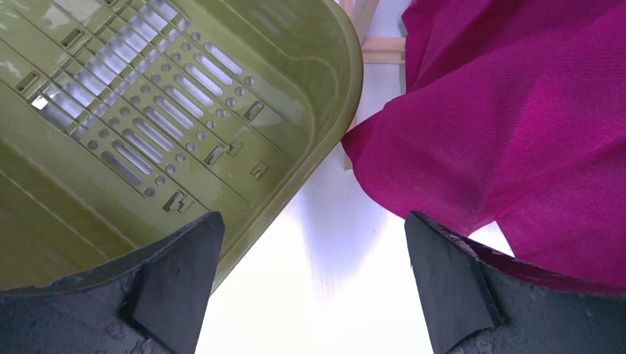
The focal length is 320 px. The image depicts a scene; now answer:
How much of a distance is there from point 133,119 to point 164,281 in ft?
0.988

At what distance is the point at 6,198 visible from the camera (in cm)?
29.4

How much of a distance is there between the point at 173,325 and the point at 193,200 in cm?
25.2

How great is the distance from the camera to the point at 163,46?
1.130ft

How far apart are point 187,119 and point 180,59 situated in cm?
6.8

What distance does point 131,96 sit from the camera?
336 millimetres

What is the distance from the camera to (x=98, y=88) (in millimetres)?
334

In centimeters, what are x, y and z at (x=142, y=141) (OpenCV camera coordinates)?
(-18.6, -3.9, 33.5)

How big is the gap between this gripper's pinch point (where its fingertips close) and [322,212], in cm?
21.3

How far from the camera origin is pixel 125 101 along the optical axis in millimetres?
335

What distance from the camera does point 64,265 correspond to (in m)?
0.308

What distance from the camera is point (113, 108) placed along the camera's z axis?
334 mm

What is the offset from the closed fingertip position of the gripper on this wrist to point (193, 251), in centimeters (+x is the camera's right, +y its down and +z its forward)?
(-4.2, 0.7, -3.7)

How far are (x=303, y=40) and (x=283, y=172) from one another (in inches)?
5.37

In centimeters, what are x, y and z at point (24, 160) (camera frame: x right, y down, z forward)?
(-29.5, -1.8, 31.7)

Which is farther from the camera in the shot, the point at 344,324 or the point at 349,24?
the point at 344,324

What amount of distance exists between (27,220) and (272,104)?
0.268 m

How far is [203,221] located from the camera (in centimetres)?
12.6

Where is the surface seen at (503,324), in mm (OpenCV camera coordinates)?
(42, 33, 71)

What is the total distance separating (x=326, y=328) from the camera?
35.2cm

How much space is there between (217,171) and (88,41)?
0.640 feet

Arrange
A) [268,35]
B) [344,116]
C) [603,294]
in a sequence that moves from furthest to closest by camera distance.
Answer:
1. [268,35]
2. [344,116]
3. [603,294]

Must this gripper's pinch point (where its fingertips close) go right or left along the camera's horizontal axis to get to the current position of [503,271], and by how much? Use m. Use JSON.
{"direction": "right", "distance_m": 0.047}

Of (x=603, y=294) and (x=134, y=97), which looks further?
(x=134, y=97)

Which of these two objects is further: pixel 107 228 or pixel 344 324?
pixel 344 324

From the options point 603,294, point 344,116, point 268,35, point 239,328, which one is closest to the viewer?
point 603,294

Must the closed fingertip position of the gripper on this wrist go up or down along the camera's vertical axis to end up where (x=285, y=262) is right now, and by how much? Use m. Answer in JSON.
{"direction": "down", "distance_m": 0.075}
